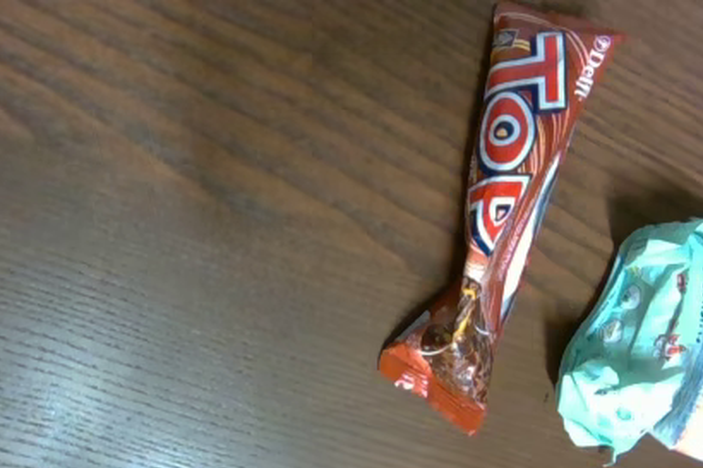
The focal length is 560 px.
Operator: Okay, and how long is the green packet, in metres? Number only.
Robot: 0.110
